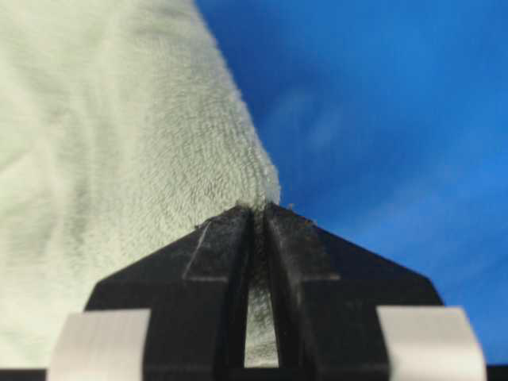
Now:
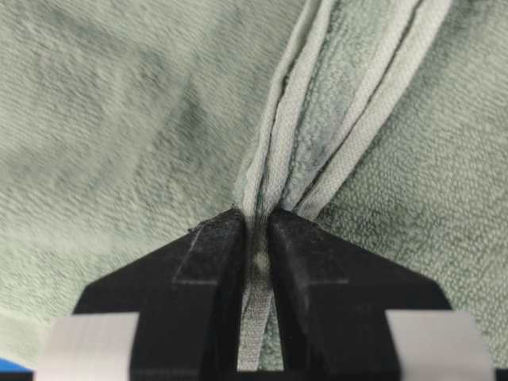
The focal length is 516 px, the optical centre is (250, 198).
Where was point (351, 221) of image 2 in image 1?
out of view
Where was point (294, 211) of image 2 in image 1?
moved
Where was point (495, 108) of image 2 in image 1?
out of view
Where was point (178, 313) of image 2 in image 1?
on the gripper
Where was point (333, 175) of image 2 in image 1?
out of view
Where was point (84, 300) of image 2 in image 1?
on the gripper
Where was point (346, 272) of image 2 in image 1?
on the gripper
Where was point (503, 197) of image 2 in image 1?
out of view
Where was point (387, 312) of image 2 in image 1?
on the gripper
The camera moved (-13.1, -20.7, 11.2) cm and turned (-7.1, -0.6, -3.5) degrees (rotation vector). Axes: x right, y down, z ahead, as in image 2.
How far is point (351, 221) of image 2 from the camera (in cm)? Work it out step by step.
In image 1: out of view, so can't triangulate
Estimated depth ≈ 16.5 cm
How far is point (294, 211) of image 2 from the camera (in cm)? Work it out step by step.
In image 1: it moved, so can't triangulate
Estimated depth ≈ 15.4 cm
